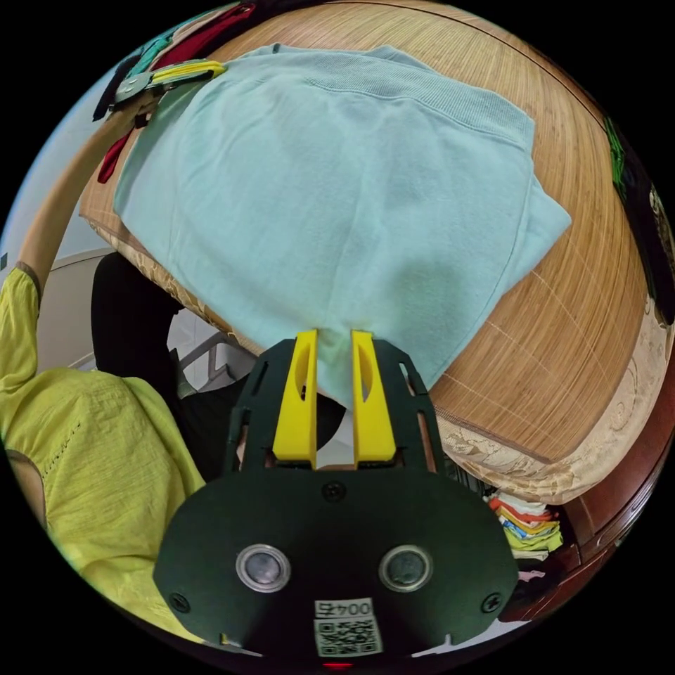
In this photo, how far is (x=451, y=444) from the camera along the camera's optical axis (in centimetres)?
46.4

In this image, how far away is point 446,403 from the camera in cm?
43.2

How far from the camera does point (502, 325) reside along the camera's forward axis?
35.1 centimetres

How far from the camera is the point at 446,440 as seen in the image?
462 millimetres

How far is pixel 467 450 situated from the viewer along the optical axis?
462 millimetres

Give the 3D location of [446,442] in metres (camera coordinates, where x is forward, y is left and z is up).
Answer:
(0.463, -0.302, -0.278)

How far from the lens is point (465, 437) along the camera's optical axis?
0.45 metres

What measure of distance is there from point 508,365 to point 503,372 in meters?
0.02

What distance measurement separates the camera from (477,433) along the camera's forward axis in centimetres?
43.9

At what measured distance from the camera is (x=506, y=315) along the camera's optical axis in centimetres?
34.2

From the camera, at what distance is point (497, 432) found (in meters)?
0.43

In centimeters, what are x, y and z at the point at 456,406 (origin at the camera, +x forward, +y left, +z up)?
(42.8, -29.5, -15.7)

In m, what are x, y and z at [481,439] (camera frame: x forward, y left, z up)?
(0.444, -0.414, -0.281)
